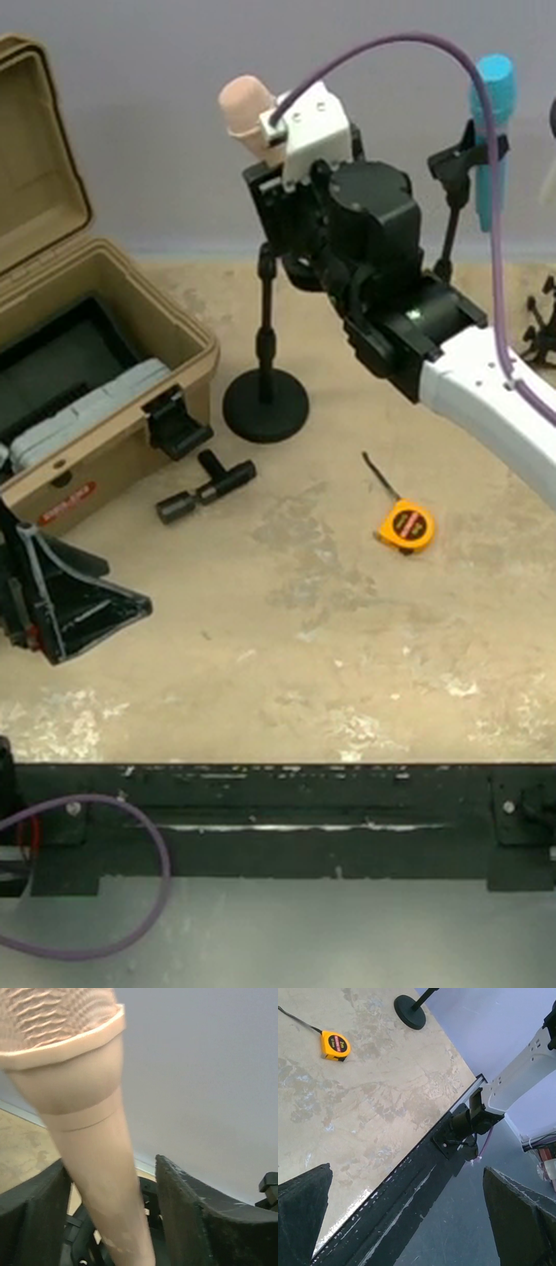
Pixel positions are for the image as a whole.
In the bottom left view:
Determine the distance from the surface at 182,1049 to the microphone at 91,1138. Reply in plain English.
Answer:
31.4 cm
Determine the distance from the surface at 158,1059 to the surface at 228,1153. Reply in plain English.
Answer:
23.9 cm
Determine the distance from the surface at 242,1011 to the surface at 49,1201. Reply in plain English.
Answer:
32.7 cm
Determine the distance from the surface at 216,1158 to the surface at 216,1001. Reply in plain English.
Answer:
30.7 cm
